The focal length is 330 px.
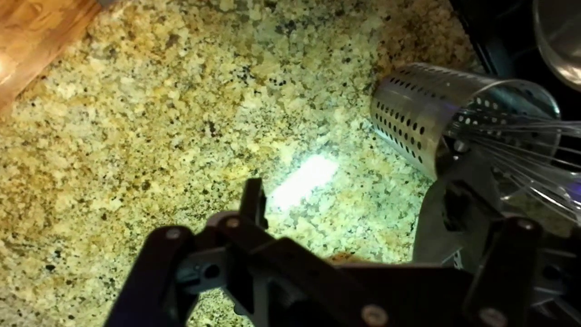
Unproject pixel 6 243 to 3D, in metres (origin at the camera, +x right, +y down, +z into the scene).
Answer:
(-0.407, 0.112, 0.474)

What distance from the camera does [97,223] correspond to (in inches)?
18.87

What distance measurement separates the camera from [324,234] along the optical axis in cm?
53.1

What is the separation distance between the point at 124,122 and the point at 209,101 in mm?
114

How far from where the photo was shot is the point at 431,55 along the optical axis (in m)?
0.45

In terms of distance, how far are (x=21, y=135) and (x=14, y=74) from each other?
7.9 cm

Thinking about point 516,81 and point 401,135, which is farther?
point 401,135

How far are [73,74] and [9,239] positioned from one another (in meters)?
0.26

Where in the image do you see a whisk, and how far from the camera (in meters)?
(531, 159), 0.306 meters

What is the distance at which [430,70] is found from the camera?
0.37 metres

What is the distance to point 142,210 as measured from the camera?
0.48 meters

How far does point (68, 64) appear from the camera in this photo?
1.313 ft

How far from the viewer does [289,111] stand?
1.481ft

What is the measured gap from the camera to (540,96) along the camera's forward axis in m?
0.29

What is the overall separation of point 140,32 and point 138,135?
0.419ft

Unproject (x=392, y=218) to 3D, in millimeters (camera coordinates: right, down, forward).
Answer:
(160, 86, 534)

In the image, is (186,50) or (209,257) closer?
(209,257)
